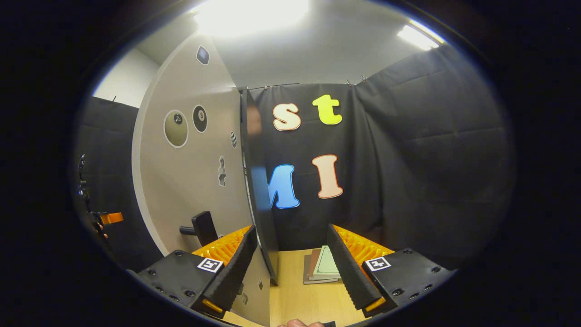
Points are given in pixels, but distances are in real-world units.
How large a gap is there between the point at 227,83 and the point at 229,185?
31.9 centimetres

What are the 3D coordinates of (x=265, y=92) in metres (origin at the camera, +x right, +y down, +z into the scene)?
(-0.199, -0.663, 0.991)

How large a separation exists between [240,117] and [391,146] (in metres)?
0.865

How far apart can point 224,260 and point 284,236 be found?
938 millimetres

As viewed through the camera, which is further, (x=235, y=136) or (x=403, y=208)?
(x=403, y=208)

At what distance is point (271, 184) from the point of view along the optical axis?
0.893 m

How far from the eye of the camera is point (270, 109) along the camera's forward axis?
97.0 cm

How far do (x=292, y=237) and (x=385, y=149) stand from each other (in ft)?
2.999

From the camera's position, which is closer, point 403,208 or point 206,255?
point 206,255

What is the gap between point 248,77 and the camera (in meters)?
1.076

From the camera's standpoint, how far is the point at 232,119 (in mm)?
367

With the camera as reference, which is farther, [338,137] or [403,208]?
[338,137]

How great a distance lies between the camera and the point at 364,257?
7.4 centimetres

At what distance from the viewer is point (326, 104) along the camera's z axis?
996 millimetres

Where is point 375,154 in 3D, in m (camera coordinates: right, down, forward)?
(0.585, -0.101, 0.876)

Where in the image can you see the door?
[195, 181]

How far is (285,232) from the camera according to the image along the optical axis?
889 millimetres

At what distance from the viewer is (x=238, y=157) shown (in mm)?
401
